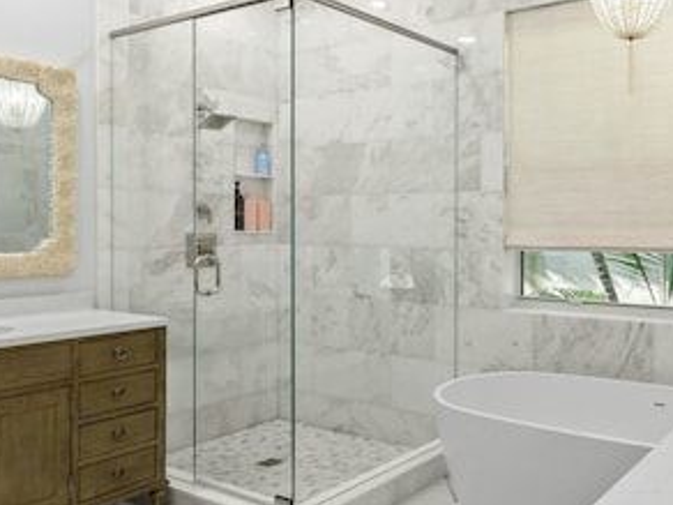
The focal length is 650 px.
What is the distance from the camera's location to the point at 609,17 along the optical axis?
2115 mm

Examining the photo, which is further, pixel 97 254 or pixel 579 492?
pixel 97 254

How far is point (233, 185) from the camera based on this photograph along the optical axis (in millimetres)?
3333

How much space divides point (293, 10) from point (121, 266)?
154cm

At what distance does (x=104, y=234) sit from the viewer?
340cm

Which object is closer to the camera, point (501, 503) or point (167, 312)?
point (501, 503)

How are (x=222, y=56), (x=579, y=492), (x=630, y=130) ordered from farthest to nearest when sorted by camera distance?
(x=222, y=56)
(x=630, y=130)
(x=579, y=492)

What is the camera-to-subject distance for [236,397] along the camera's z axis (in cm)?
345

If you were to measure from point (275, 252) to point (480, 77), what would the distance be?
4.35 ft

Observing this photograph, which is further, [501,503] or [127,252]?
[127,252]

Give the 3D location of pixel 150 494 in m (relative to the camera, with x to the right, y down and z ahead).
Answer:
(-0.77, 1.04, 3.10)

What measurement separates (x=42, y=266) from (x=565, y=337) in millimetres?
2359

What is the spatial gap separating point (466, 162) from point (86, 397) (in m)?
1.97

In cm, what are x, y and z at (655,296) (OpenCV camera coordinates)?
(150, 21, 285)

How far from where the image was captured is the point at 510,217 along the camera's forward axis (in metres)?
3.15

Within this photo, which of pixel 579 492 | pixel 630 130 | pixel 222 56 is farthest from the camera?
pixel 222 56

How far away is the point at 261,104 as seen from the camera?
3.15 metres

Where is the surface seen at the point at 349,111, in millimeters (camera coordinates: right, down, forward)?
(86, -726, 3389)

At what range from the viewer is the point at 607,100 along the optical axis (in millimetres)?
2775

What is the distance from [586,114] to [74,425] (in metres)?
2.47

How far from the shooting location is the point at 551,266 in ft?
10.5

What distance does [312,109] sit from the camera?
306cm

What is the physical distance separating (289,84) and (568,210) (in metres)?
1.38
